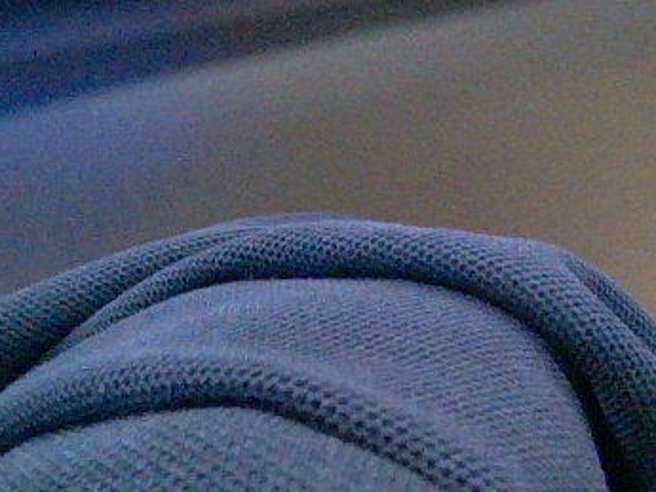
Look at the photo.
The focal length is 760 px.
Q1. checking depth order, the spot at column 428, row 399 or the spot at column 154, row 297 nearer the camera?
A1. The spot at column 428, row 399

Q2. How far away does the spot at column 293, row 373 sit from the point where this was shot?
A2. 61 mm

Q3. Based on this photo, what's the distance between the spot at column 634, row 462 and the spot at column 428, row 399?
A3. 35 mm

Q4. farther from camera: the spot at column 6, row 266 than the spot at column 246, row 238? (Y/N)
A4. Y

